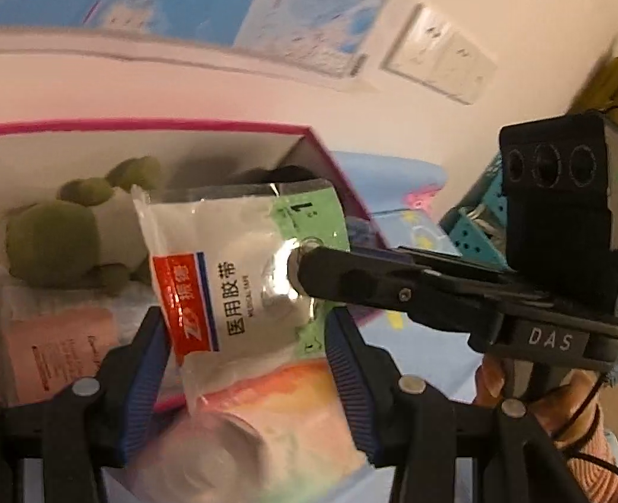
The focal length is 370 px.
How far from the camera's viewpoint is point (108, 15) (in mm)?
170

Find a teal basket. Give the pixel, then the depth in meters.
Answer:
[476, 235], 0.853 meters

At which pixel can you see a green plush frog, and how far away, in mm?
(66, 234), 178 mm

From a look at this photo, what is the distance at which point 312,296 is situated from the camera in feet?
0.41

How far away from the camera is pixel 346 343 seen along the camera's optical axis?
0.328 feet

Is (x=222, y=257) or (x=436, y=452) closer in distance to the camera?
(x=436, y=452)

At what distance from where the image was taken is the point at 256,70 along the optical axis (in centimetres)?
27.7

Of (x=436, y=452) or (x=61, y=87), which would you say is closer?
(x=436, y=452)

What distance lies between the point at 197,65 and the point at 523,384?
294mm

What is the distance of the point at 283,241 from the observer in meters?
0.12

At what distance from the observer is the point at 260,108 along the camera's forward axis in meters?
0.32

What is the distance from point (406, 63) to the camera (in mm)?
359

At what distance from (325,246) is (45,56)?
21.5 centimetres

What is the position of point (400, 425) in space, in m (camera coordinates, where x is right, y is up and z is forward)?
(0.021, -0.038, 0.072)

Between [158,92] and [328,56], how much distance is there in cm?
15.9

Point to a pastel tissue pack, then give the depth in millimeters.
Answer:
(285, 446), 184 millimeters

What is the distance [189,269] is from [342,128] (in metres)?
0.34

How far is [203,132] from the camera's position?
0.817ft

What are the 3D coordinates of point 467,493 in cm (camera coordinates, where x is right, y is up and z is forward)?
(16.9, -24.0, 28.3)

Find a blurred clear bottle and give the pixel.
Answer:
(202,464)

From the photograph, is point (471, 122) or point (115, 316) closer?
point (115, 316)
